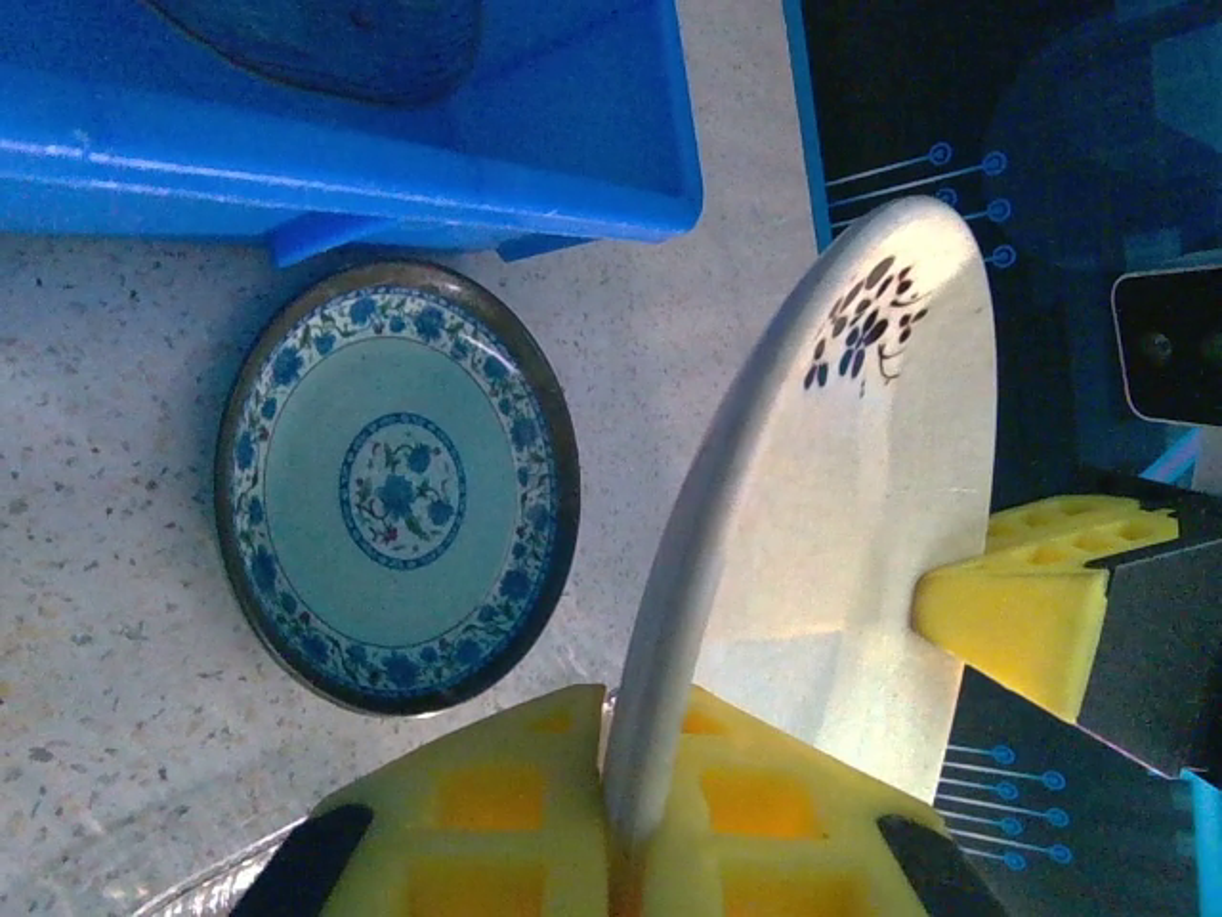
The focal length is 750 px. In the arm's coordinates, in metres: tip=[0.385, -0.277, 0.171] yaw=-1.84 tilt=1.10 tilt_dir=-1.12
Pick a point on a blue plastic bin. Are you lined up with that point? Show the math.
Blue plastic bin: at (134, 134)
Going straight down, the gripper lands at: (97, 652)
Offset right in the picture ≈ -0.040 m (as if seen from straight overhead; perspective puts the point's pixel right of the landing spot)
Offset up in the picture ≈ 0.082 m
Picture right, in the arm's axes = (cos(yaw), sin(yaw)) = (cos(-1.84), sin(-1.84)) = (-0.266, -0.964)
Picture up, in the arm's axes = (-sin(yaw), cos(yaw)) = (0.964, -0.266)
Move = offset right * picture right + offset up * picture up = -0.040 * (-0.266, -0.964) + 0.082 * (0.964, -0.266) = (0.090, 0.017) m
Goal = tip + move = (0.385, -0.277) + (0.090, 0.017) = (0.475, -0.260) m
Distance to move = sqrt(0.090^2 + 0.017^2) = 0.092 m
Lined up (within 0.02 m)? 0.092 >= 0.02, so no
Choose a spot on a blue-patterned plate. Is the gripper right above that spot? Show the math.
Blue-patterned plate: at (396, 459)
Going straight down, the gripper lands at: (97, 652)
Offset right in the picture ≈ 0.083 m
Offset up in the picture ≈ 0.059 m
Picture right, in the arm's axes = (cos(yaw), sin(yaw)) = (cos(-1.84), sin(-1.84)) = (-0.266, -0.964)
Picture up, in the arm's axes = (-sin(yaw), cos(yaw)) = (0.964, -0.266)
Move = offset right * picture right + offset up * picture up = 0.083 * (-0.266, -0.964) + 0.059 * (0.964, -0.266) = (0.035, -0.096) m
Goal = tip + move = (0.385, -0.277) + (0.035, -0.096) = (0.420, -0.373) m
Distance to move = sqrt(0.035^2 + (-0.096)^2) = 0.102 m
Lined up (within 0.02 m)? 0.102 >= 0.02, so no
